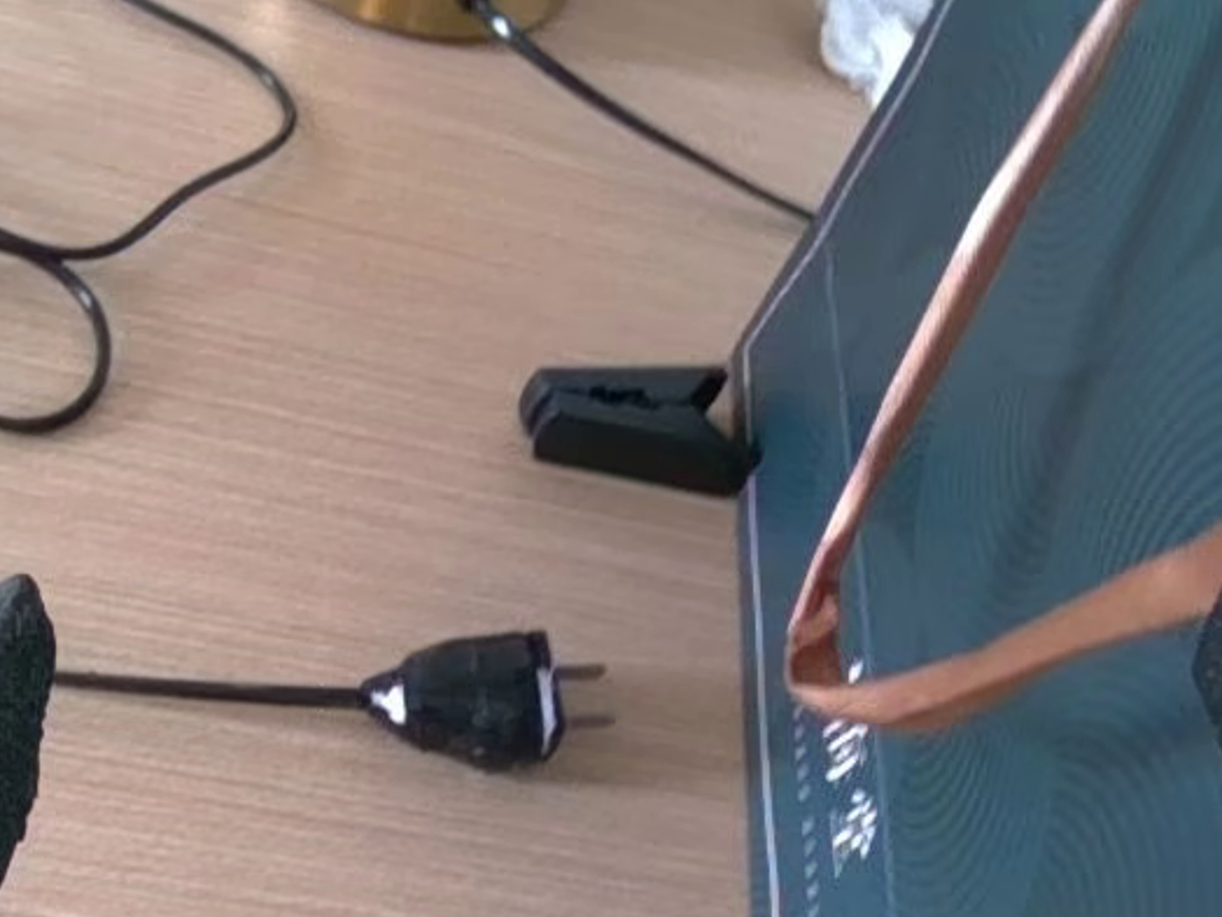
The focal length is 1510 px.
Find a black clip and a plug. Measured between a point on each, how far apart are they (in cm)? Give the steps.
Black clip: at (612, 418), depth ≈ 40.0 cm
Plug: at (467, 698), depth ≈ 34.3 cm
Difference across the image ≈ 8.2 cm
Depth difference = 40.0 − 34.3 = 5.7 cm
Total distance = √(difference across the image² + depth difference²) = √(8.2² + 5.7²) = 10.0 cm
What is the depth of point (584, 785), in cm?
36.3
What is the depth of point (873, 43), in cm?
52.4
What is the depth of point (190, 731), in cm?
34.0
